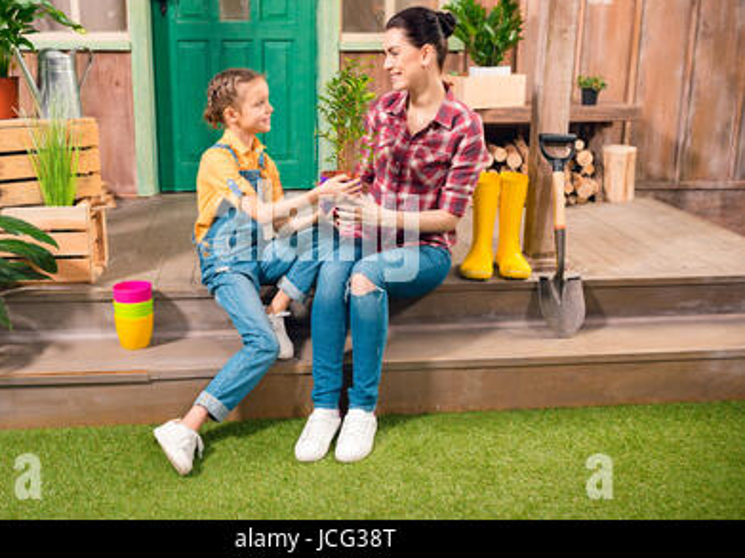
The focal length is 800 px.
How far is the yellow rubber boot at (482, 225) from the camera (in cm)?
287.3
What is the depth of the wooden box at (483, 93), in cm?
391.4
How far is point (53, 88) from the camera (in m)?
3.16
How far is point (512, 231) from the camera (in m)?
2.88
